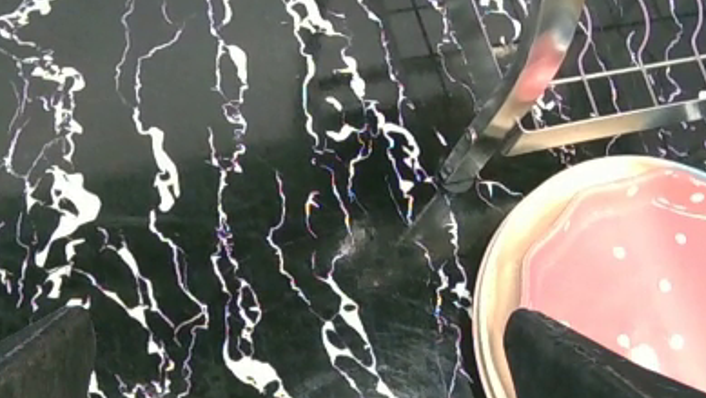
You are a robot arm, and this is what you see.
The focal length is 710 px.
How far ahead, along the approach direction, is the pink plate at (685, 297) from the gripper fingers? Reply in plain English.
The approach depth from the fingertips to the pink plate at (685, 297) is about 14.7 centimetres.
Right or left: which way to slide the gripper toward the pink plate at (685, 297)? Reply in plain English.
Relative to my fingers, the pink plate at (685, 297) is on my right.
